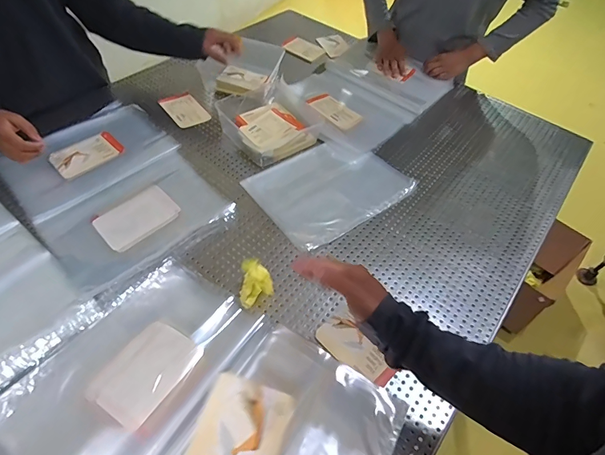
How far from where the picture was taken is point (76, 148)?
801 mm

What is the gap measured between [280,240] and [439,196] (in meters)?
0.386

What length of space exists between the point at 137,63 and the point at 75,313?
2.103ft

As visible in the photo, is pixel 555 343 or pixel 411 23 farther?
pixel 555 343

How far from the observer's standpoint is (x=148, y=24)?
0.879 m

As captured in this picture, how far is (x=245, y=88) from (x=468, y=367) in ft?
2.816

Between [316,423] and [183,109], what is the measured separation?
76.7 centimetres

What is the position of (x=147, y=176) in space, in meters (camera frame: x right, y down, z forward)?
(-0.325, -0.106, 0.779)

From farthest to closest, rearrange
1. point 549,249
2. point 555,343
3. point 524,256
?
point 549,249 → point 555,343 → point 524,256

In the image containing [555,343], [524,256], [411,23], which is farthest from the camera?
[555,343]

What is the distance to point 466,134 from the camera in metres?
0.980

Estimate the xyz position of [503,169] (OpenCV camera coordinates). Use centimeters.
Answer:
(49.3, -14.2, 91.0)

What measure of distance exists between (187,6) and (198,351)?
241.0cm

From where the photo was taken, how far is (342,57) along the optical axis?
1128 mm

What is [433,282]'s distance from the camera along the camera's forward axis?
2.242 feet

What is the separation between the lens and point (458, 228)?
0.776 meters

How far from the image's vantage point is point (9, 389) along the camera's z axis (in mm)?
509

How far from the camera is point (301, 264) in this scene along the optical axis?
47.5 cm

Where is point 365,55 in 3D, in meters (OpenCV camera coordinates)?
(0.191, -0.520, 1.124)

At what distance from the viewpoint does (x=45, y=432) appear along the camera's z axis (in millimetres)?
465

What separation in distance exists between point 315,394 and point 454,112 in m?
0.840

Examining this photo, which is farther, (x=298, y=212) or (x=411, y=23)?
(x=411, y=23)

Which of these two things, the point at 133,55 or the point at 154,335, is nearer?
the point at 154,335
